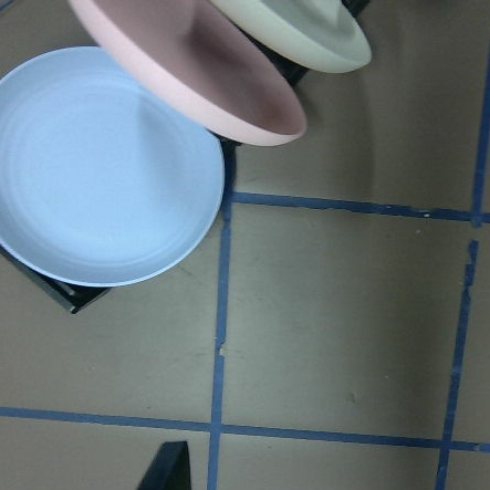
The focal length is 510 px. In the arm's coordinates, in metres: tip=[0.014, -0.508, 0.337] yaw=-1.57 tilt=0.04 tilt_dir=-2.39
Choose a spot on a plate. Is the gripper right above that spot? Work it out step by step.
Plate: at (96, 183)
Spot straight below the gripper: (309, 276)
Offset right in the picture: about -0.192 m
Offset up in the picture: about 0.094 m
Picture right, in the arm's axes = (cos(yaw), sin(yaw)) = (cos(-1.57), sin(-1.57)) = (0.001, -1.000)
Picture up, in the arm's axes = (-sin(yaw), cos(yaw)) = (1.000, 0.001)
Move = offset right * picture right + offset up * picture up = -0.192 * (0.001, -1.000) + 0.094 * (1.000, 0.001) = (0.094, 0.192) m
Goal = tip + move = (0.014, -0.508) + (0.094, 0.192) = (0.108, -0.316) m
Distance to move = sqrt(0.094^2 + 0.192^2) = 0.214 m
Lined up (within 0.02 m)? 0.214 >= 0.02, so no
